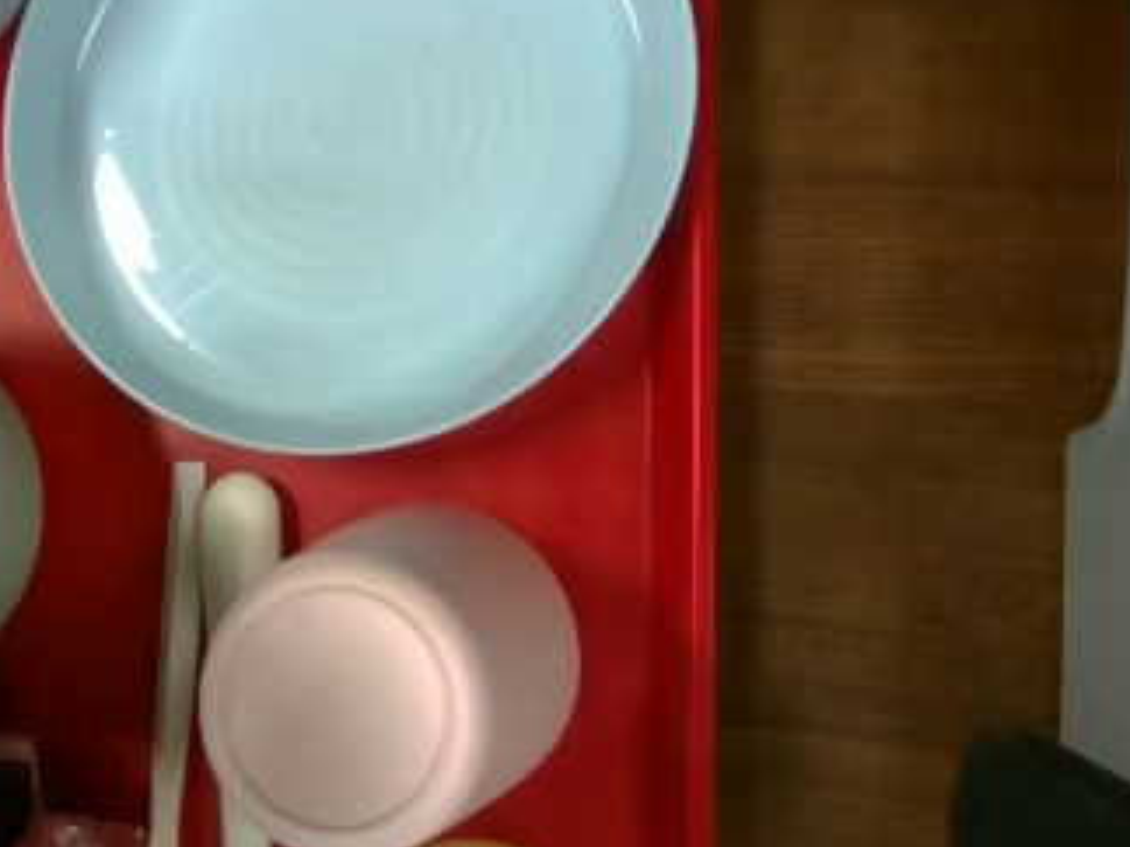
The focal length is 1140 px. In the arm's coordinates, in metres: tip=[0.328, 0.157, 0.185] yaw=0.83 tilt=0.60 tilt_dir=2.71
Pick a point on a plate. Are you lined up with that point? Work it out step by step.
Plate: at (351, 96)
Going straight down, the gripper lands at: (589, 606)
Error right in the image ~ -0.063 m
Error up in the image ~ 0.136 m
Image right, in the arm's axes = (cos(yaw), sin(yaw)) = (cos(0.83), sin(0.83)) = (0.675, 0.738)
Image up, in the arm's axes = (-sin(yaw), cos(yaw)) = (-0.738, 0.675)
Move = error right * image right + error up * image up = -0.063 * (0.675, 0.738) + 0.136 * (-0.738, 0.675) = (-0.143, 0.045) m
New position = tip + move = (0.328, 0.157) + (-0.143, 0.045) = (0.185, 0.202) m
Length of the move = sqrt((-0.143)**2 + 0.045**2) = 0.150 m
Lined up (within 0.02 m)? 0.150 >= 0.02, so no
